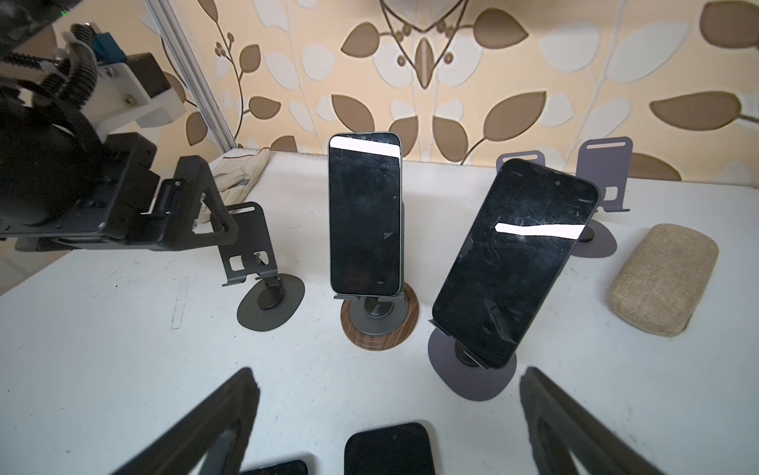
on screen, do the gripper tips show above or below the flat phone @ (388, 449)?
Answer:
Above.
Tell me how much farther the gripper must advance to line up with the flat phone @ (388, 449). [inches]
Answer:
2.4 in.
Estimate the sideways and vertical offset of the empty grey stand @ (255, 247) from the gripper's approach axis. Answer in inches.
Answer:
Left: 6.0 in, down: 2.5 in.
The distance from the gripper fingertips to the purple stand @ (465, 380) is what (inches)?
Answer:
7.8 in.
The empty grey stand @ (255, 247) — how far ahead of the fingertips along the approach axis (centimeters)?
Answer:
20.3 cm.
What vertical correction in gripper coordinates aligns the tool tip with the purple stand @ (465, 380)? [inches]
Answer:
Down: 5.8 in.
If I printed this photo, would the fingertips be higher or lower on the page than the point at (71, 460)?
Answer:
Higher.
